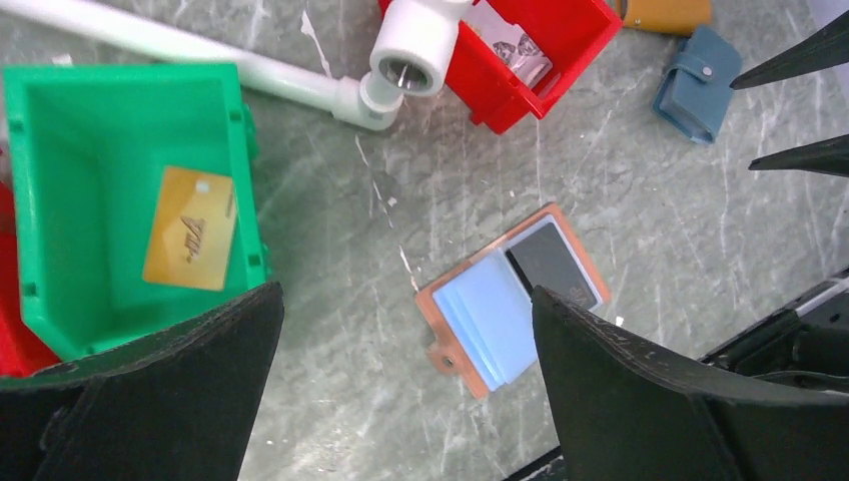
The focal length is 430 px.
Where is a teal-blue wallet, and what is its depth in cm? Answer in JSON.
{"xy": [698, 85], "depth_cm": 43.4}
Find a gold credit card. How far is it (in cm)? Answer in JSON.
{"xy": [190, 227], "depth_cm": 31.6}
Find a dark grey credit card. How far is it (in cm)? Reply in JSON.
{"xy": [554, 263], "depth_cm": 38.3}
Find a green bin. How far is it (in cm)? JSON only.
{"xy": [61, 120], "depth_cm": 26.1}
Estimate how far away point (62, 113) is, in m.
0.263
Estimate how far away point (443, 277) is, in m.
0.366
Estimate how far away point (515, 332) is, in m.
0.366
